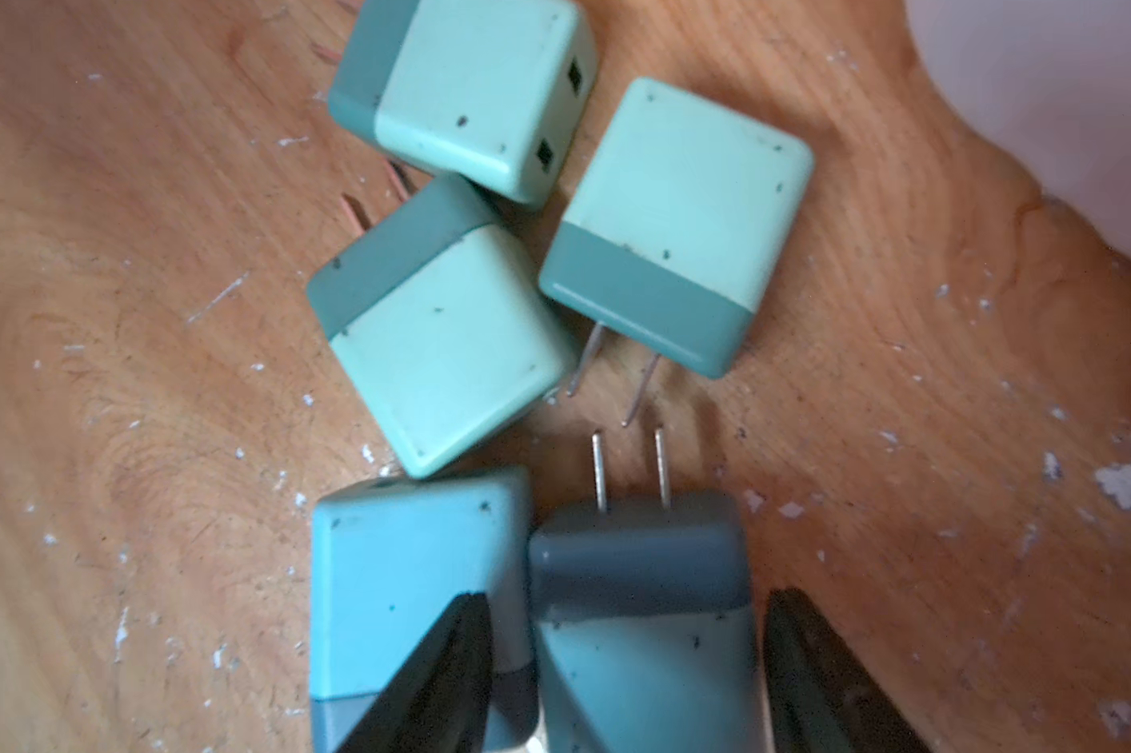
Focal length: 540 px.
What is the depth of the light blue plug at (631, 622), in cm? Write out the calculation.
Physical size ≈ 3.8 cm
Edge pixels: (534, 630), (753, 614)
Size in pixels = √((753 − 534)² + (630 − 614)²) = 220 px
Depth = focal length × physical size / size in pixels = 540 × 3.8 / 220 = 9.3 cm
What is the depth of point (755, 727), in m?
0.09
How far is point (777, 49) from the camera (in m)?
0.13
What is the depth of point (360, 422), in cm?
13.5
